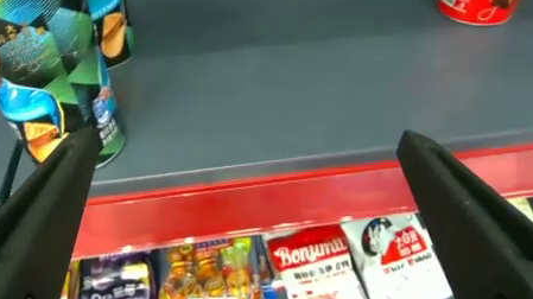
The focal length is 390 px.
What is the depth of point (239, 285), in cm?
58.5
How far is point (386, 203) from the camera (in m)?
0.267
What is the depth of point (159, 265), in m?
0.618
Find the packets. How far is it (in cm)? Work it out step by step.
Position in the image: (318, 284)
Edge pixels: (287, 295), (356, 273)
Size in the image = sqrt((356 - 287)^2 + (295 - 273)^2) = 72 px
Actual size ≈ 11.0 cm
Depth = focal length * actual size / size in the image = 390 * 11.0 / 72 = 59.6 cm
